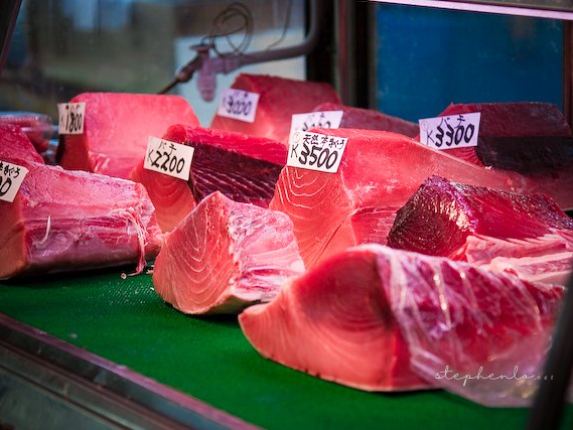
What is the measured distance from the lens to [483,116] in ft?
12.7

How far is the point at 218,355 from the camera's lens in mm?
2256

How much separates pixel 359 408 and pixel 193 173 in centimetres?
200

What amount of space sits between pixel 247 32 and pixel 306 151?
3.53m

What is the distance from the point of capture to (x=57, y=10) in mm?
5942

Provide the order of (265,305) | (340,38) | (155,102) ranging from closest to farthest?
(265,305) → (155,102) → (340,38)

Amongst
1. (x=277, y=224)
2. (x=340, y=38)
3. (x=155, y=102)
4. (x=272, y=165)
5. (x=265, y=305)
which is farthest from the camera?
(x=340, y=38)

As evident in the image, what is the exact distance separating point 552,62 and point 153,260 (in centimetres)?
285

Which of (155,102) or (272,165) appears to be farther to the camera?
(155,102)

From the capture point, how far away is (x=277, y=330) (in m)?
2.17

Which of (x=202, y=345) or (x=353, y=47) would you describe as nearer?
(x=202, y=345)

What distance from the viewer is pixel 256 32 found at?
652 centimetres

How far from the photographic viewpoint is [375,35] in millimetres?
6183

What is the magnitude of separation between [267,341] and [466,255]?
0.65 metres

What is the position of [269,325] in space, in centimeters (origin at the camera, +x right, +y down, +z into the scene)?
(-4, 28, 219)

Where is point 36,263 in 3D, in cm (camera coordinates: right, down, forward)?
(-91, 18, 316)

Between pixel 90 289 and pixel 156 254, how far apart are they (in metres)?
0.48

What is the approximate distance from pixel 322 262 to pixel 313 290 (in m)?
0.07

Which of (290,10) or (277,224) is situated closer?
(277,224)

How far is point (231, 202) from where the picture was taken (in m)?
2.70

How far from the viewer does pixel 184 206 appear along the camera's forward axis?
3744 millimetres

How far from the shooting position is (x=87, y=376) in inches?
83.6

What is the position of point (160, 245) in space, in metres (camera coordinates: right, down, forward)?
(-0.50, 0.12, 3.45)
